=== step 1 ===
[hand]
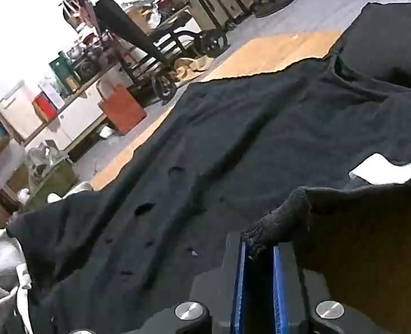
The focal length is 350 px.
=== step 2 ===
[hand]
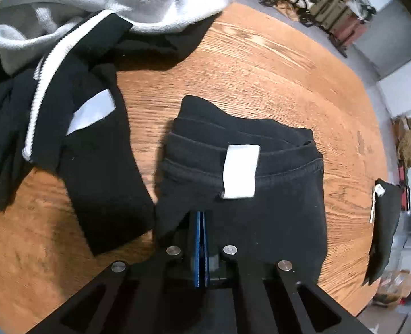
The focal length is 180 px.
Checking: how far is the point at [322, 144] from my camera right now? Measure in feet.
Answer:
approximately 0.7 ft
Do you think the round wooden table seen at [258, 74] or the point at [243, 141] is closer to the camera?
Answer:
the point at [243, 141]
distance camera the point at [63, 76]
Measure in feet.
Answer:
approximately 0.3 ft
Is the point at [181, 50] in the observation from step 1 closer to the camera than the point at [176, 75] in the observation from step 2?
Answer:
no
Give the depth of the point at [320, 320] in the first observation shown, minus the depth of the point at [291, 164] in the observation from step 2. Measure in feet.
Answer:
-0.3 ft
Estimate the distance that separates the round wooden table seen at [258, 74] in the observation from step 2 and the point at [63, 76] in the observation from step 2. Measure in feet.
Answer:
approximately 0.8 ft
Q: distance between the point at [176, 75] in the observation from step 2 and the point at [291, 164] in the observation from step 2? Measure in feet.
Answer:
approximately 0.5 ft
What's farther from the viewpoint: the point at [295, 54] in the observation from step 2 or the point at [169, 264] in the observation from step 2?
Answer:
the point at [295, 54] in the observation from step 2
